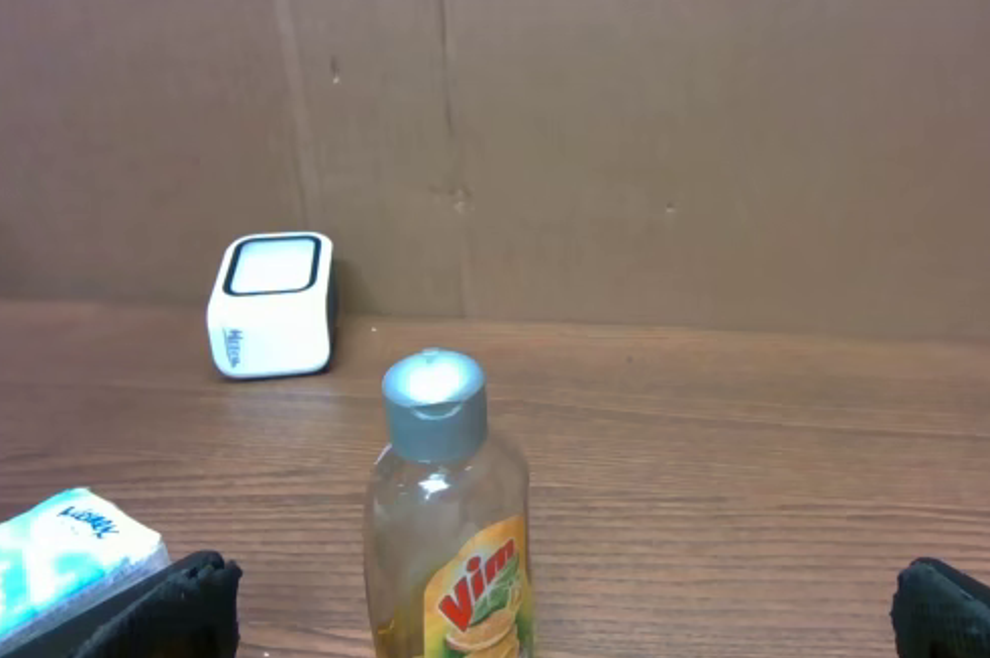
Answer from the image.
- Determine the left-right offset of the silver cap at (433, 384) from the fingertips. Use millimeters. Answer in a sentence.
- For the fingers to line up with the silver cap at (433, 384), the hand should shift 45 mm left.
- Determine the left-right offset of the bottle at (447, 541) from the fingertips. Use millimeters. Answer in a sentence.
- For the fingers to line up with the bottle at (447, 541), the hand should shift 43 mm left.
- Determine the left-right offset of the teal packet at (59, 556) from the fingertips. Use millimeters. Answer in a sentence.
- For the fingers to line up with the teal packet at (59, 556), the hand should shift 161 mm left.
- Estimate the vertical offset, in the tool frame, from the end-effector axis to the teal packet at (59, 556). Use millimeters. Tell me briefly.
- It's 70 mm down in the gripper's frame.
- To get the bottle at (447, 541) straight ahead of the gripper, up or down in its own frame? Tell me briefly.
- Move down.
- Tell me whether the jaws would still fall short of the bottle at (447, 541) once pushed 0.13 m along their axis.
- No
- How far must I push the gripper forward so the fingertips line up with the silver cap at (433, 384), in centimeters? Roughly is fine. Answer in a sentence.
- The approach-axis offset between the TCP and the silver cap at (433, 384) is 10 cm.
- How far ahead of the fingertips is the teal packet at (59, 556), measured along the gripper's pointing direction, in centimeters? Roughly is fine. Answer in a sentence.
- Counting only the direction the gripper points, the teal packet at (59, 556) is ahead of the jaw tips by 8 cm.
